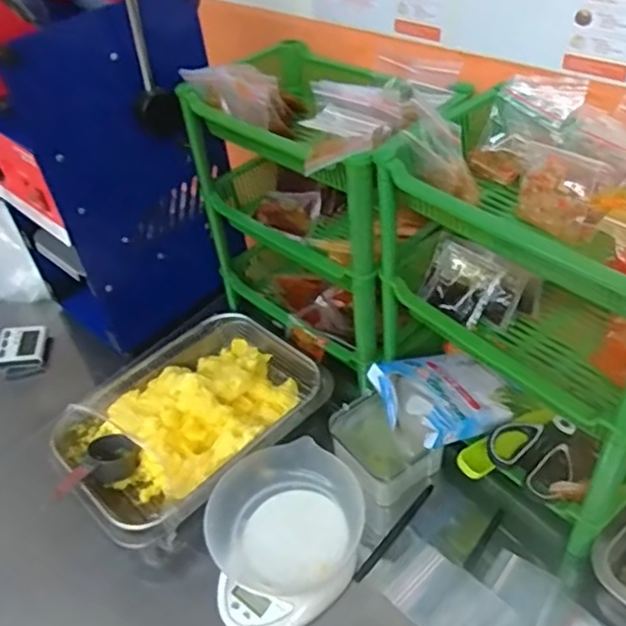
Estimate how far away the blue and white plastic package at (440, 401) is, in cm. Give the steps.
Opposite edges: (369, 381), (506, 382)
Real span ≈ 15.6 cm
Span in the image = sqrt((506 - 369)^2 + (382 - 381)^2) = 137 px
Focal length ≈ 630 px
Depth = focal length * real span / span in the image = 630 * 15.6 / 137 = 71.7 cm
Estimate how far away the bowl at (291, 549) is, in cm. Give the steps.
Opposite edges: (203, 515), (365, 515)
Real span ≈ 16.8 cm
Span in the image = 365 - 203 = 162 px
Depth = focal length * real span / span in the image = 630 * 16.8 / 162 = 65.3 cm
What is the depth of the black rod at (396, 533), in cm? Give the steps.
Opposite edges: (433, 486), (355, 581)
Real span ≈ 13.3 cm
Span in the image = sqrt((433 - 355)^2 + (581 - 486)^2) = 123 px
Depth = focal length * real span / span in the image = 630 * 13.3 / 123 = 68.1 cm
